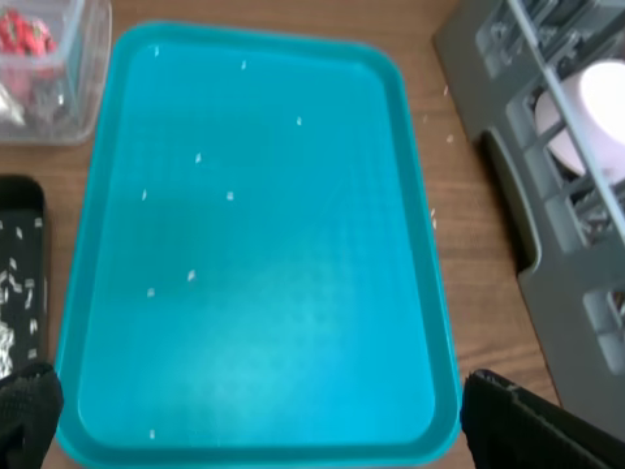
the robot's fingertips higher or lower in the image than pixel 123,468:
higher
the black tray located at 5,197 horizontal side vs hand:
left
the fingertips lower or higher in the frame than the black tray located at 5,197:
lower
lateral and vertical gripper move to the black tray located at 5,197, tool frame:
left 20.5 cm, then down 4.8 cm
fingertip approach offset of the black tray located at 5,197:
24.3 cm
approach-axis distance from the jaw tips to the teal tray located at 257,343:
19.0 cm
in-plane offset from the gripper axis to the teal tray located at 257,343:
left 0.4 cm, then down 15.0 cm
